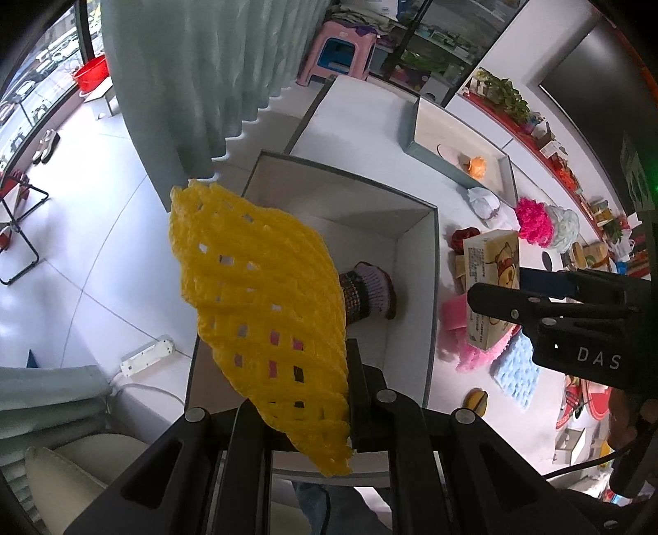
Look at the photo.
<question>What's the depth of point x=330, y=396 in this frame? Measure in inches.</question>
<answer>2.8 in.</answer>
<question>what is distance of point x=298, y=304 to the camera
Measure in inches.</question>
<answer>2.9 in.</answer>
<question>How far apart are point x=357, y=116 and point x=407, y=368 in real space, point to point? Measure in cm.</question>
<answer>44.4 cm.</answer>
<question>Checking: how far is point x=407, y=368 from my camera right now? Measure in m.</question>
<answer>0.243 m.</answer>
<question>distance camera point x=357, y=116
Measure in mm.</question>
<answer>415 mm.</answer>
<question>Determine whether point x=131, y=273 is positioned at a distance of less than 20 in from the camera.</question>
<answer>Nope.</answer>
